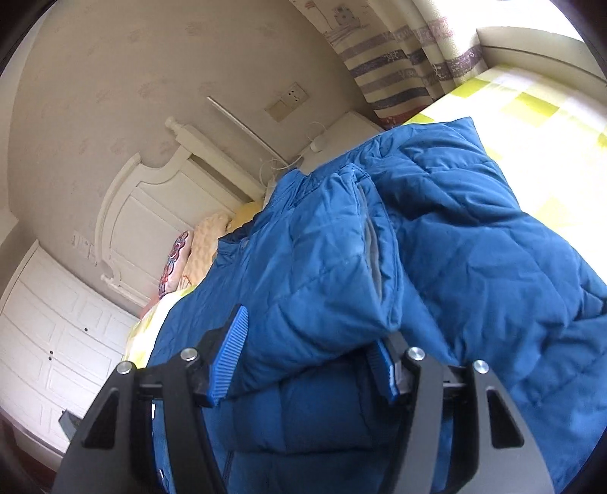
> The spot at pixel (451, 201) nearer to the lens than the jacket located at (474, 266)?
No.
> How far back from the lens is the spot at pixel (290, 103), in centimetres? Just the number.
78.5
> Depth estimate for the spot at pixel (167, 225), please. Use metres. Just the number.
1.099
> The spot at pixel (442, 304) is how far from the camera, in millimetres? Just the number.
86
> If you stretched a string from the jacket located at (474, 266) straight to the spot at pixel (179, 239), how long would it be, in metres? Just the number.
1.120
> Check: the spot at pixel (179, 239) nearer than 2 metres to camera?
Yes.
